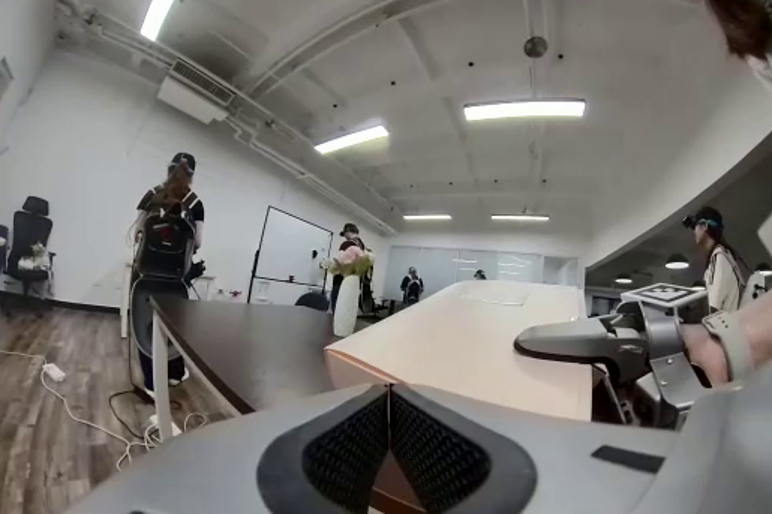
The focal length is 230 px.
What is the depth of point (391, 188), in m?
6.076
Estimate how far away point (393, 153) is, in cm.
441.0
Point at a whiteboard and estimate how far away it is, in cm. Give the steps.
Position in the image: (291, 240)
Edge pixels: (288, 282), (300, 219)
Apparent size = sqrt((300 - 288)^2 + (282 - 219)^2) = 64 px
True size: about 89.6 cm
Depth = focal length * true size / apparent size = 230 * 89.6 / 64 = 322.0 cm
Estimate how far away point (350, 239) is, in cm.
302.2
